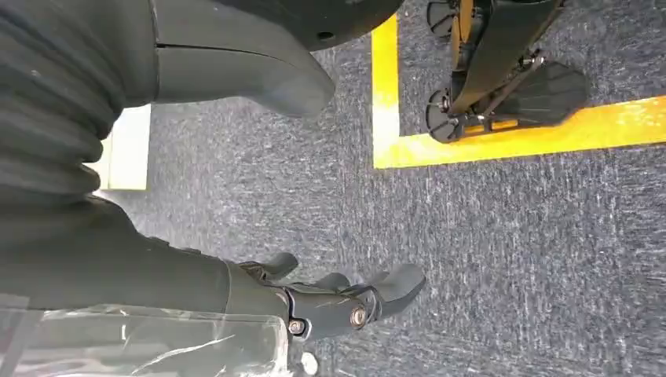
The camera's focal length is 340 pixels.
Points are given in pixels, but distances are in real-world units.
<question>Judging from the image, how far is the point at column 600, row 322 from the point at column 521, row 210?</question>
<answer>about 7.5 inches</answer>
<question>Is the point at column 200, row 163 further back in the scene than the point at column 547, row 73? (yes/no)</question>
<answer>yes</answer>
<question>Say how far the point at column 600, row 122 is from the point at column 200, row 163.</question>
<answer>about 41.0 inches</answer>
<question>What distance separates the point at column 519, row 144 from the camera?</question>
<answer>about 22.0 inches</answer>
<question>Range to the point at column 600, row 122?</question>
<answer>about 19.5 inches</answer>
<question>What's the z-distance of the point at column 600, row 322 from the camera?</question>
<answer>about 19.4 inches</answer>
